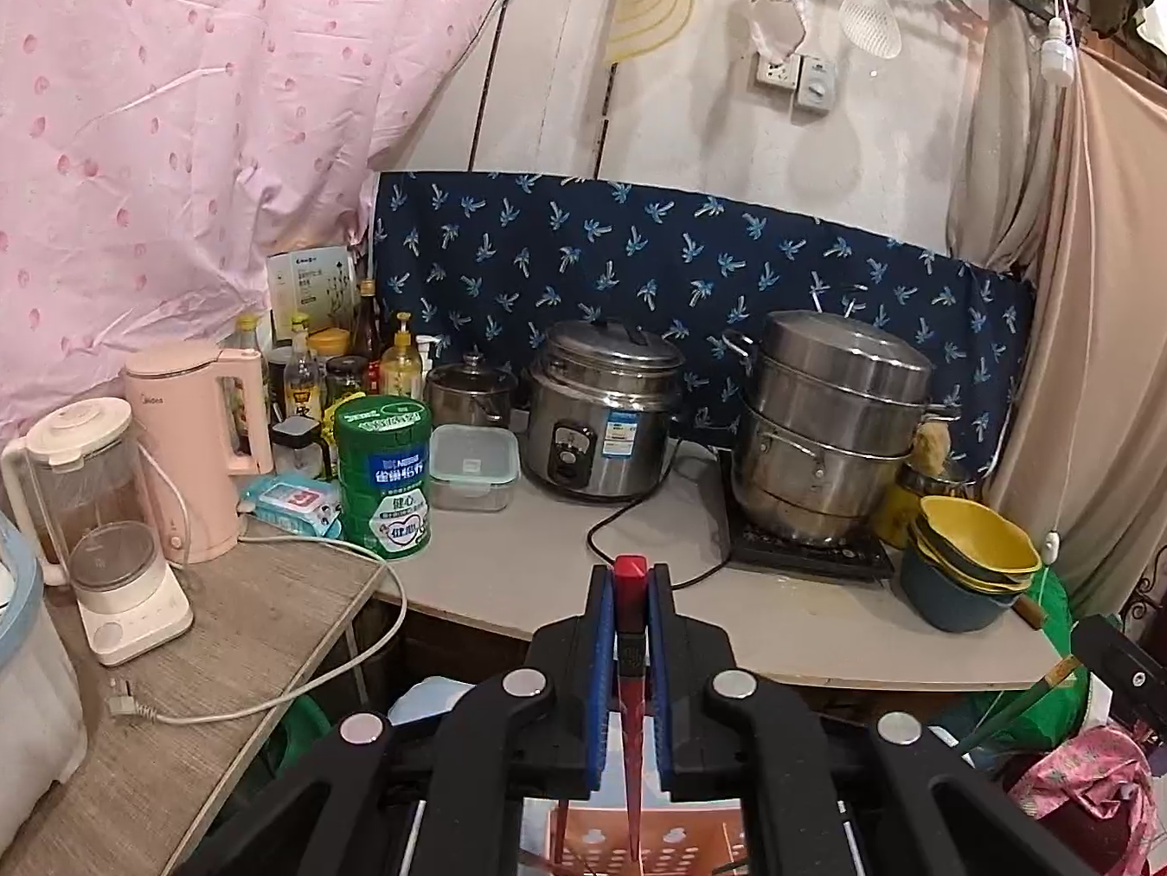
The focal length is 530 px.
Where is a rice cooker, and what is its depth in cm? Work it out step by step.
Pixel: (604, 421)
Edges: (531, 394), (668, 430)
Size in pixels = √((668 - 531)² + (430 - 394)²) = 142 px
Actual size ≈ 22.9 cm
Distance = focal length × actual size / size in pixels = 530 × 22.9 / 142 = 85.5 cm
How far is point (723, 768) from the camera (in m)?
0.063
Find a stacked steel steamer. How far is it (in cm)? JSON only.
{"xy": [837, 434], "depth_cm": 69.2}
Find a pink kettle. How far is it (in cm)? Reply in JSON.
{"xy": [197, 442], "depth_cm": 45.5}
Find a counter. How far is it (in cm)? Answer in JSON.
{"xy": [543, 572], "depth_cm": 68.6}
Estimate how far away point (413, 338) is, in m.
1.005
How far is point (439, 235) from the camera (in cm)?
101.3
